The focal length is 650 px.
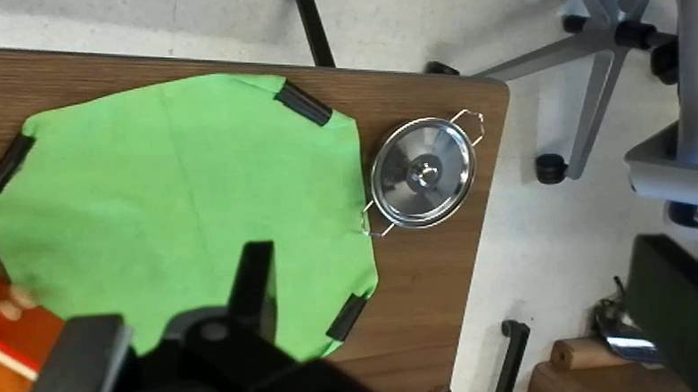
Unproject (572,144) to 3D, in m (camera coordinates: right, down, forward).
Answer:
(0.550, -0.126, 1.610)

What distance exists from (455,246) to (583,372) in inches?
52.81

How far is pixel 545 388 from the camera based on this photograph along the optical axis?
1802 mm

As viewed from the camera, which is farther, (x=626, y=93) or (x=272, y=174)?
(x=626, y=93)

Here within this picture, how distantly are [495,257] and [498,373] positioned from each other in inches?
14.55

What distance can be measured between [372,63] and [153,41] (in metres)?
0.43

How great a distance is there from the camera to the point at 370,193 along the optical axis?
59.6cm

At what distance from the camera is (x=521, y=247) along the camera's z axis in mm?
1689

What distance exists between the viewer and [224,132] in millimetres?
526

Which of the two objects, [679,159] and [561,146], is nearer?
[679,159]

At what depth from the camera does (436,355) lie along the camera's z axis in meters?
0.69

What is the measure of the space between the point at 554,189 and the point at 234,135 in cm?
128.8

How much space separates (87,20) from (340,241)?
76.6 centimetres

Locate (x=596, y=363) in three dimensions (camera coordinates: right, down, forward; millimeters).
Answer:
(685, 462, 1815)

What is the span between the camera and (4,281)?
19.57 inches

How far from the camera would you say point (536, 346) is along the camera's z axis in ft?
6.02

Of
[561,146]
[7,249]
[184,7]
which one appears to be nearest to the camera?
[7,249]

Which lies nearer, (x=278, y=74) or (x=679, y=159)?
(x=278, y=74)

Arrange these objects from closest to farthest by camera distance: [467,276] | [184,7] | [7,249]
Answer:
[7,249]
[467,276]
[184,7]

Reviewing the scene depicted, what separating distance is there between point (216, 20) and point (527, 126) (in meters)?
0.78

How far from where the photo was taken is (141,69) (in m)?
0.49

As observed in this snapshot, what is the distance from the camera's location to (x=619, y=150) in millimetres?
1694

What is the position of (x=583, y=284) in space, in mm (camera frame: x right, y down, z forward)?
(651, 246, 1820)
